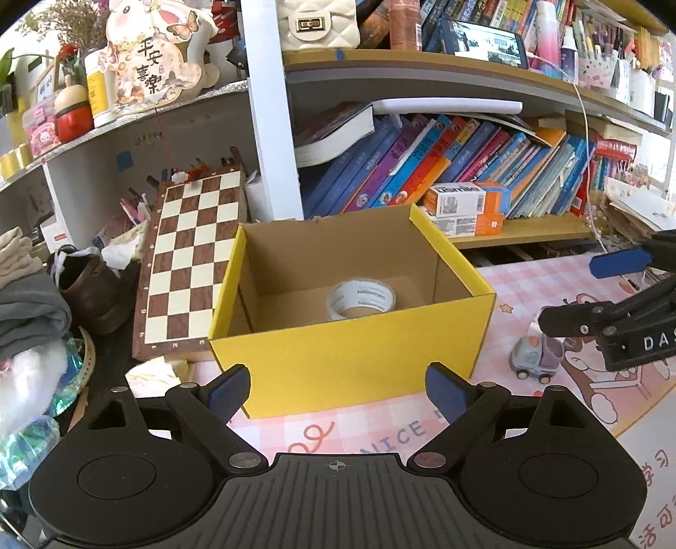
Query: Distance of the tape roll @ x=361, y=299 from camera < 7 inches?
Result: No.
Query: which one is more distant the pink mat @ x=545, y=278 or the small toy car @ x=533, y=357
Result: The pink mat.
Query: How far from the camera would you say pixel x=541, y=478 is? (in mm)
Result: 47 millimetres.
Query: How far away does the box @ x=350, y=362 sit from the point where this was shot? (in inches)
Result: 10.3 inches.
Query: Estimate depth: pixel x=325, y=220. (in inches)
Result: 16.0 inches.
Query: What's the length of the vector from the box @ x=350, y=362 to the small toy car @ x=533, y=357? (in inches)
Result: 7.9 inches.
